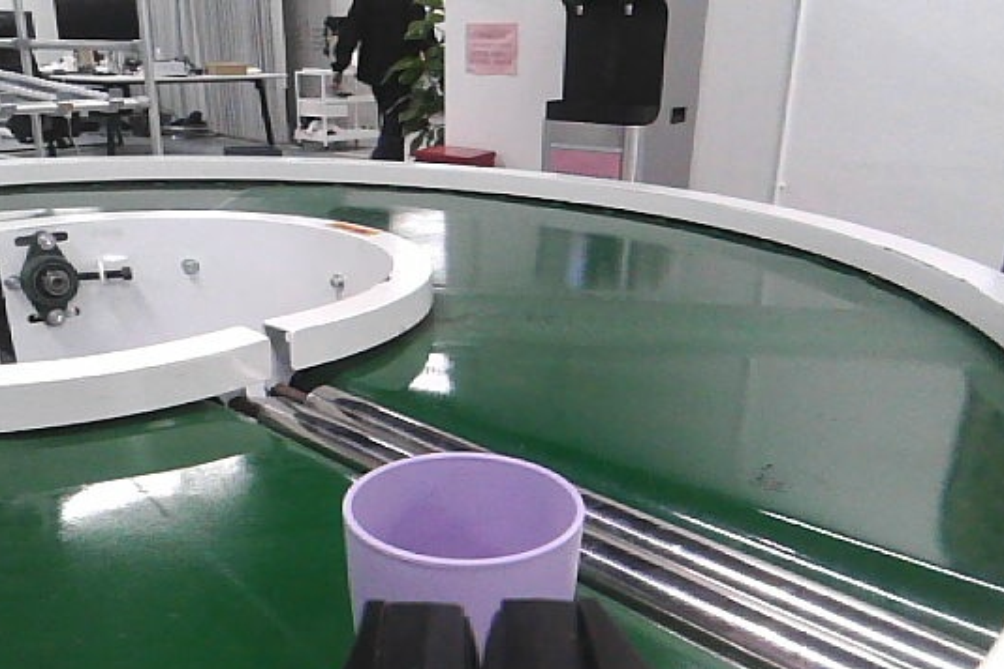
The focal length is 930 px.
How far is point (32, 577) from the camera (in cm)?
43.7
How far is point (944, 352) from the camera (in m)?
0.770
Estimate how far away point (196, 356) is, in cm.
62.6
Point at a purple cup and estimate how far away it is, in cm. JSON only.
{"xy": [472, 530], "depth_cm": 33.6}
